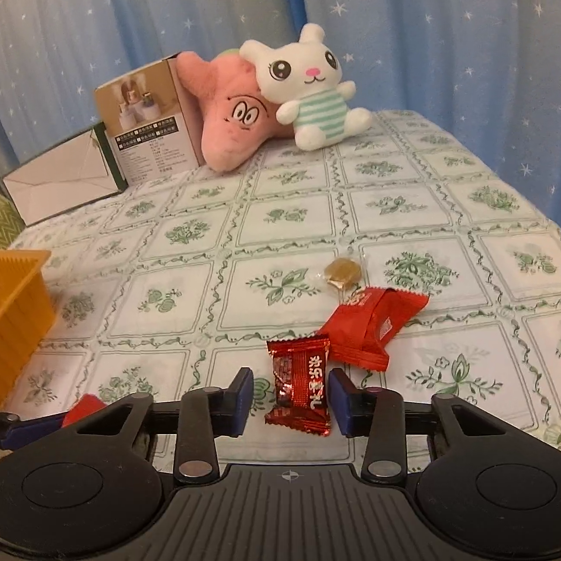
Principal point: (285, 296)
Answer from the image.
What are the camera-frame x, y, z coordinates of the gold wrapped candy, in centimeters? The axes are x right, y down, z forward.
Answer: (3.7, -2.0, 22.2)
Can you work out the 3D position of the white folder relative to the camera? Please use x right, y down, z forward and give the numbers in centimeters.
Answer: (-39.1, -20.4, 43.1)
